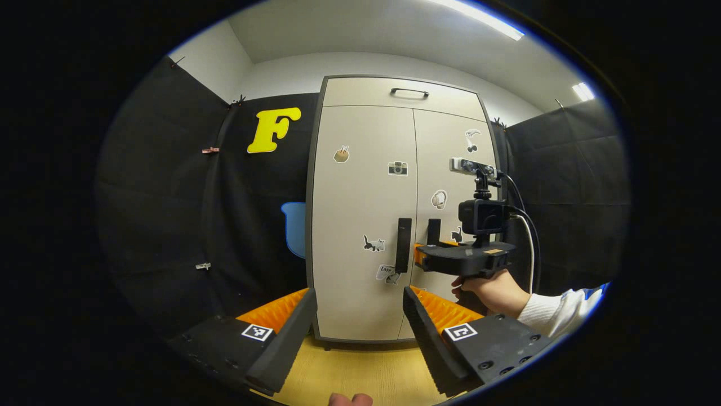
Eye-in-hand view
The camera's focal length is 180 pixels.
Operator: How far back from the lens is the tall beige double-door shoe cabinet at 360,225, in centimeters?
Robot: I'd estimate 43.0 centimeters.
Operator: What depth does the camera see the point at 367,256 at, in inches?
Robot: About 17.0 inches from the camera.
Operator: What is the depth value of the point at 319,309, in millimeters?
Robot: 440 millimeters or so.
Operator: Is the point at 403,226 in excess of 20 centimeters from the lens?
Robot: yep
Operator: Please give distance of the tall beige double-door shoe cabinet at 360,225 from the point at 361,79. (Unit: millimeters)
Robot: ~510 millimeters
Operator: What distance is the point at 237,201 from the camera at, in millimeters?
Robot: That's 766 millimeters.
